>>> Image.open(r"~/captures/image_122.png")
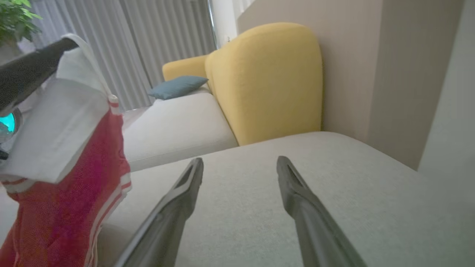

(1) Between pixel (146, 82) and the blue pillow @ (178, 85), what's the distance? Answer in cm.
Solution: Approximately 221.8 centimetres.
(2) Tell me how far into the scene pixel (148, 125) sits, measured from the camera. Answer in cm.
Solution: 91.2 centimetres or so.
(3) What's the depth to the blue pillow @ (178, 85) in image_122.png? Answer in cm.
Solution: Looks like 168.6 centimetres.
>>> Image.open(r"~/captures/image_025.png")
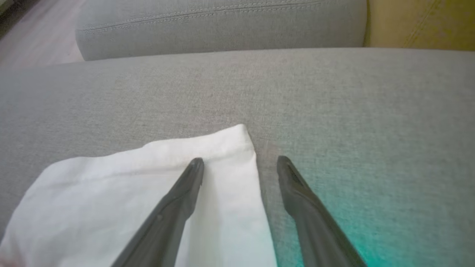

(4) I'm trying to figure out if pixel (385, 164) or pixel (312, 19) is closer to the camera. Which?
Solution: Pixel (385, 164), by the look of it.
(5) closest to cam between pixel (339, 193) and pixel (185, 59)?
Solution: It's pixel (339, 193).
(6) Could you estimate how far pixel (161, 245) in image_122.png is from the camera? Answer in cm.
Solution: It's about 6.1 centimetres away.
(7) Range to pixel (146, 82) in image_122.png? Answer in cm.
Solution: Approximately 343.7 centimetres.
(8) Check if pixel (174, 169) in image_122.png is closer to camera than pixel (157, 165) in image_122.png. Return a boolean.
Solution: true
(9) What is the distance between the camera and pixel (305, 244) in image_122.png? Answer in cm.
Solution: About 7.1 centimetres.
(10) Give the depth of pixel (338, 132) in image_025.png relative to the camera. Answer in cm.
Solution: Roughly 10.5 centimetres.
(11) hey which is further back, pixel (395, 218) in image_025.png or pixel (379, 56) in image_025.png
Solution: The more distant is pixel (379, 56) in image_025.png.
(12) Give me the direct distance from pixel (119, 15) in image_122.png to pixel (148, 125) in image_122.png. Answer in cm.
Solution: Around 330.5 centimetres, point to point.
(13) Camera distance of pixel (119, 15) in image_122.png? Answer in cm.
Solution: I'd say 295.1 centimetres.
